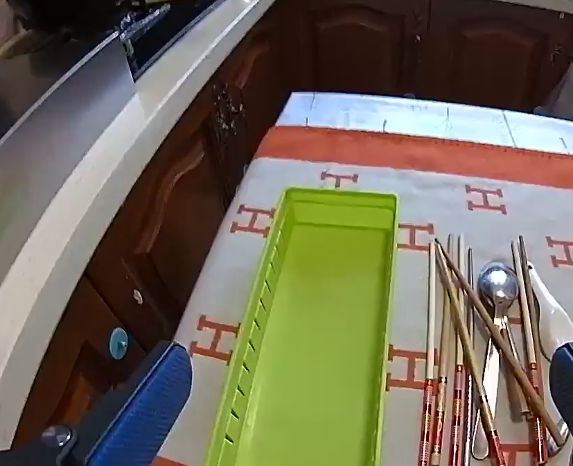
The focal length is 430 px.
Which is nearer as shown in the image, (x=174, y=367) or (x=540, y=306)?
(x=174, y=367)

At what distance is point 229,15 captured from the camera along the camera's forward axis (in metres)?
0.73

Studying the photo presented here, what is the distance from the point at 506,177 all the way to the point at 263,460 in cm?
46.8

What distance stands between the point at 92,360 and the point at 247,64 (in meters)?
0.63

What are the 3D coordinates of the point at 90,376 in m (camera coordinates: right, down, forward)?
(-0.224, 0.156, 0.422)

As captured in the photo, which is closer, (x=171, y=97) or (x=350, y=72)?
(x=171, y=97)

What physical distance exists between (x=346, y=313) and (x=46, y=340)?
0.29 meters

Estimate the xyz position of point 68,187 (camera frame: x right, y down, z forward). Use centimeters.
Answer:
(-24.3, -4.8, 42.7)

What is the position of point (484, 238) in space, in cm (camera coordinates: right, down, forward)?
(22.7, 0.7, 45.3)

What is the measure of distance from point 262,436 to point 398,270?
0.22 meters

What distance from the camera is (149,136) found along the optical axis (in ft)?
1.63

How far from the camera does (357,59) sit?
1009 millimetres

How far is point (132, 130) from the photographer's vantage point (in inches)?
19.25

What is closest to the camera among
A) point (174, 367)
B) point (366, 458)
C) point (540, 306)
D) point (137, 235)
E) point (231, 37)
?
point (174, 367)

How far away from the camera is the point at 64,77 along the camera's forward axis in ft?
1.30

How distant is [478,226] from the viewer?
468 millimetres

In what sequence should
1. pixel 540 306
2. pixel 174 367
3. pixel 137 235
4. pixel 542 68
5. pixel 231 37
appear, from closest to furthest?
pixel 174 367
pixel 540 306
pixel 137 235
pixel 231 37
pixel 542 68

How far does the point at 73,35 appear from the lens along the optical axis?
2.073 ft

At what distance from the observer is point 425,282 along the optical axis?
1.383 feet

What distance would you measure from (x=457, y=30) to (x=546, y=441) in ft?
3.05

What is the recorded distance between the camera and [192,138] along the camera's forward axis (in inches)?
25.21

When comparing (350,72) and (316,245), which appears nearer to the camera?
(316,245)

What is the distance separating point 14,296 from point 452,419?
398 mm
